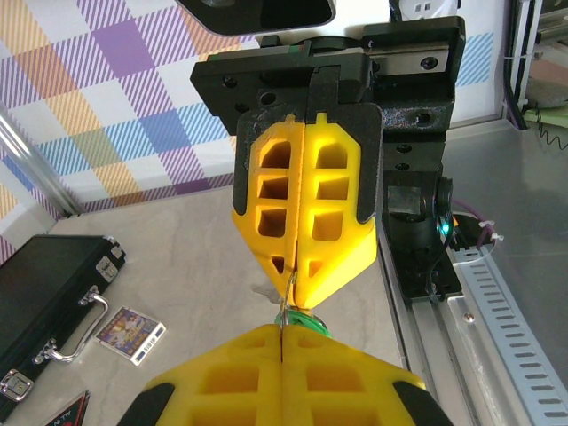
farther one between the spot at 310,305 and the spot at 497,317: spot at 497,317
farther one between the spot at 289,368 and the spot at 563,154: spot at 563,154
farther one between the spot at 162,105 and the spot at 223,282: spot at 162,105
